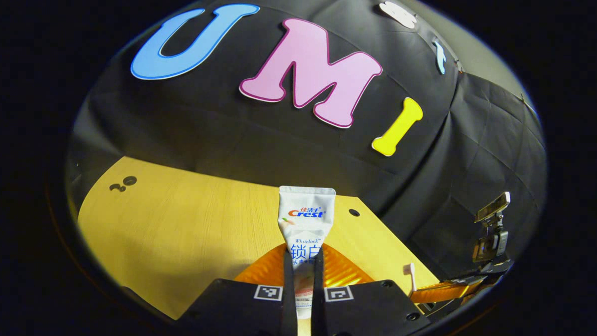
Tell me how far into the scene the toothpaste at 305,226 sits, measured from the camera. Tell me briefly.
Looks like 12.0 cm.

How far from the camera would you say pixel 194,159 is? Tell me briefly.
About 43.4 cm from the camera.

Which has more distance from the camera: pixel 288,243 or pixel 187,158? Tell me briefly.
pixel 187,158

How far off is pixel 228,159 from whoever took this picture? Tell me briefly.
46.9 cm from the camera.

